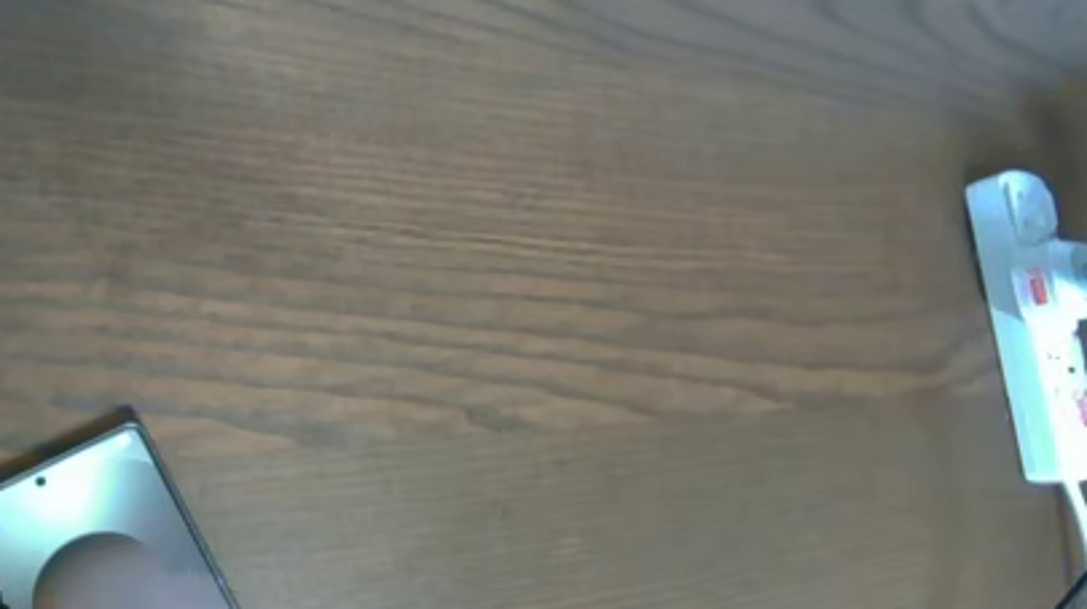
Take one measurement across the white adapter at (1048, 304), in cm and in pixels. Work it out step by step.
True size ≈ 20.4 cm
Endpoints: (1022, 172), (1084, 480)
Size in the image = √((1084 − 1022)² + (480 − 172)²) = 314 px
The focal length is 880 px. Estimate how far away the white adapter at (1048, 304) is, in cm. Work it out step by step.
Depth = focal length × true size ÷ size in the image = 880 × 20.4 ÷ 314 = 57.2 cm
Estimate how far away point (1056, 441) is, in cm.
55.1
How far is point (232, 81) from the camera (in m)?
0.370
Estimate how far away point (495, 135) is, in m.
0.425
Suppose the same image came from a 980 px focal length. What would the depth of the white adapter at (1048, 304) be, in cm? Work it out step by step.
Depth = focal length × true size ÷ size in the image = 980 × 20.4 ÷ 314 = 63.7 cm
